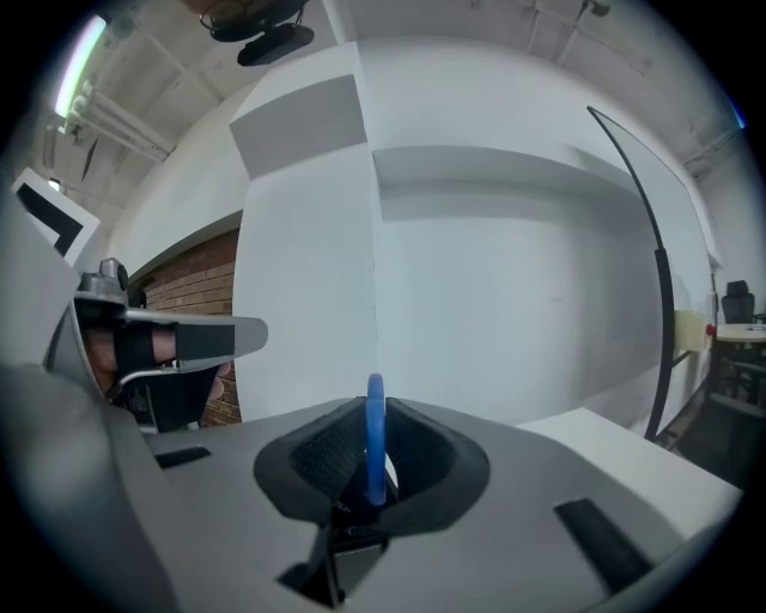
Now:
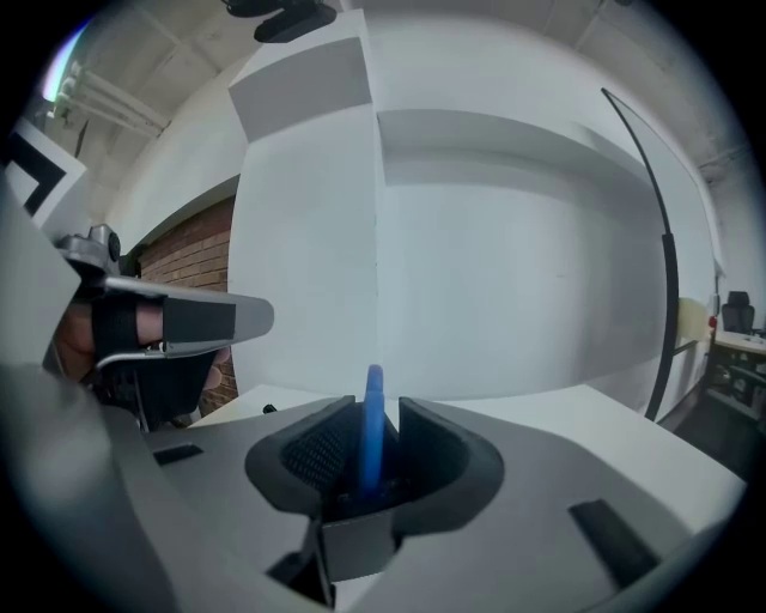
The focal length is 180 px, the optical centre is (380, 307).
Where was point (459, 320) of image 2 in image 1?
[457, 349]
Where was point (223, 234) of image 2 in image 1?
[226, 265]
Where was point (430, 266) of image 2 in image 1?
[427, 298]
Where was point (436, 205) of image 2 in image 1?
[432, 237]
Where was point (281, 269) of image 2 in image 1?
[284, 307]
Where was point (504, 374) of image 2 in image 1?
[504, 399]
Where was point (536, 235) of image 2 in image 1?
[531, 260]
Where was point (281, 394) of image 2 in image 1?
hidden
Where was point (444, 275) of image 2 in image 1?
[442, 307]
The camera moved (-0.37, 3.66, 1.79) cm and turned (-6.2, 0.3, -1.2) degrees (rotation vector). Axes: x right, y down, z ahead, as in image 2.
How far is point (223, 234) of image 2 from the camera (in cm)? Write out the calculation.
In image 1: (226, 265)
Lens distortion: too large to triangulate
Depth by eye ≈ 61.3 cm
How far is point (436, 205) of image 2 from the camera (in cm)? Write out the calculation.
In image 1: (432, 237)
Lens distortion: too large to triangulate
Depth by eye ≈ 48.9 cm
